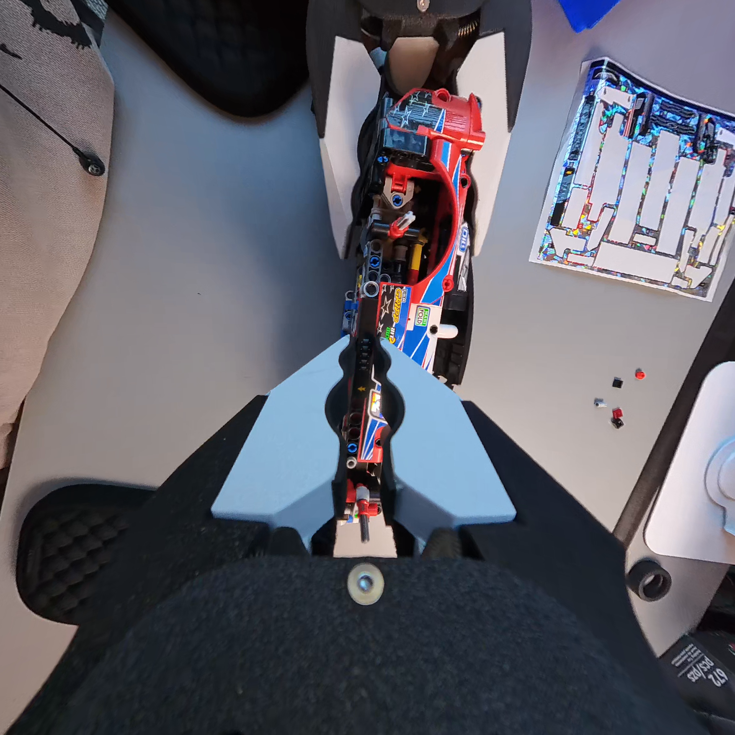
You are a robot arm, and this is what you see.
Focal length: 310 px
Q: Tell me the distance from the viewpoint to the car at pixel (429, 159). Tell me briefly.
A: Close to 14.2 centimetres.
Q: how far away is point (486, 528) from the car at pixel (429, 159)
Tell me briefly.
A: They're about 15.1 centimetres apart.
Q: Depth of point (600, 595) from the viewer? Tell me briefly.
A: Somewhere near 5.2 centimetres.
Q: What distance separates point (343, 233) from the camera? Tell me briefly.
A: 18.4 centimetres, roughly.
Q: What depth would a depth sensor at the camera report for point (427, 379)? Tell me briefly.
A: Around 10.4 centimetres.
